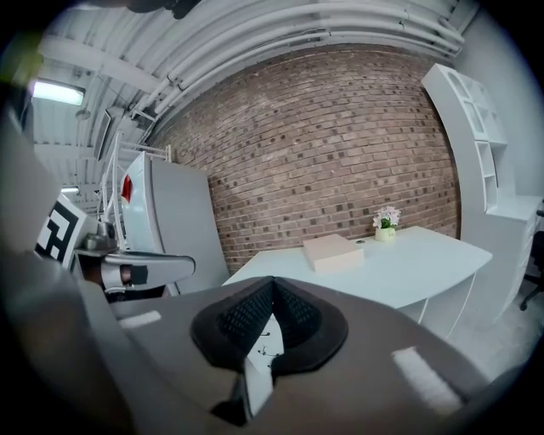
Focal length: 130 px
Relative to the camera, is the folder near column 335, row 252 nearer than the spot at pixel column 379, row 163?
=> yes
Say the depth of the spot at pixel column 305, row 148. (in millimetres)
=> ~817 mm
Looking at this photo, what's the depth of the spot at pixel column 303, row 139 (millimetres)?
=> ~815 mm
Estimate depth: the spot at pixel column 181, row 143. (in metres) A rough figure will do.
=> ~1.15 m
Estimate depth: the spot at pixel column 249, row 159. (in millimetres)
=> ~941 mm
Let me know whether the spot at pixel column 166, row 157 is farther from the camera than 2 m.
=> no
